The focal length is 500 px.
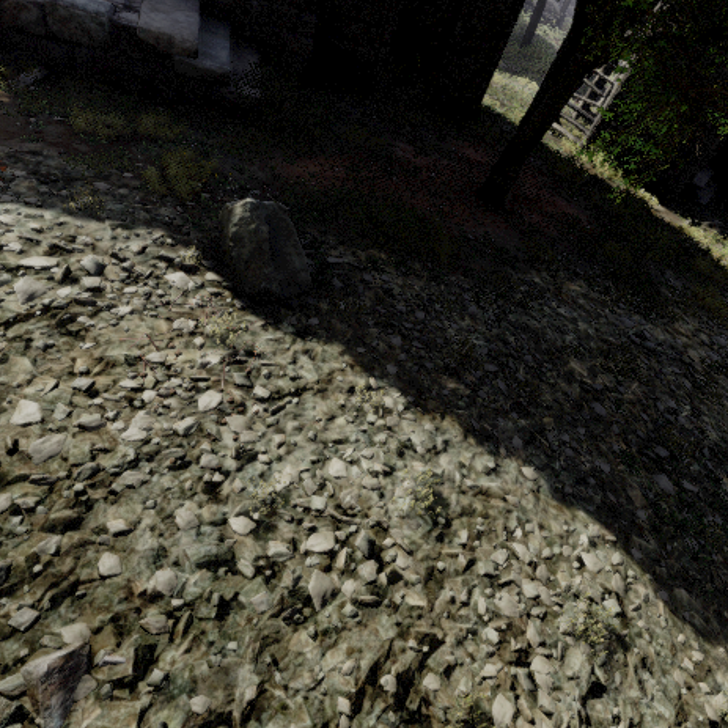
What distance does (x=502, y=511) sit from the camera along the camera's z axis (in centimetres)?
451

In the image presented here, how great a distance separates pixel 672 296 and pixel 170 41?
9693mm

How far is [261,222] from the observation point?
205 inches

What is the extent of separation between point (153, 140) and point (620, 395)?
24.2 ft

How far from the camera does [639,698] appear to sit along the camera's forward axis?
3.71 metres

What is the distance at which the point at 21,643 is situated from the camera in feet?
9.91

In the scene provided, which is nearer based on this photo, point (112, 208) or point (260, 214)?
point (260, 214)

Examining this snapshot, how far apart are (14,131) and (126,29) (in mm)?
2527

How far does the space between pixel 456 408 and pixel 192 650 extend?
309 centimetres

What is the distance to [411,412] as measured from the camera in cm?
502

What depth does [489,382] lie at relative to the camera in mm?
5680

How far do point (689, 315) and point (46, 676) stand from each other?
32.8 ft

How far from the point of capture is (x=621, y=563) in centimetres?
449

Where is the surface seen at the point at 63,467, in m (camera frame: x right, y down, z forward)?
(-2.01, 0.68, 3.74)

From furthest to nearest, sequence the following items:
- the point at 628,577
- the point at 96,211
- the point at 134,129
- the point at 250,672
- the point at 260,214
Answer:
1. the point at 134,129
2. the point at 96,211
3. the point at 260,214
4. the point at 628,577
5. the point at 250,672

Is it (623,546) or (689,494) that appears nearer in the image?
(623,546)

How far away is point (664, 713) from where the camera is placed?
3695mm

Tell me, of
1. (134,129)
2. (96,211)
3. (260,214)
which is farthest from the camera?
(134,129)

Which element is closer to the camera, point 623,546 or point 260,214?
point 623,546

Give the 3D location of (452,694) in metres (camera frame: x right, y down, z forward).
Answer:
(0.60, 2.13, 3.39)

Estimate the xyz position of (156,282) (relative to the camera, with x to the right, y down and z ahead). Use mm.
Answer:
(-2029, -844, 5233)

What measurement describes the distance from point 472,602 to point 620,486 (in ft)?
7.80

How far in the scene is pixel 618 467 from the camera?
538 cm
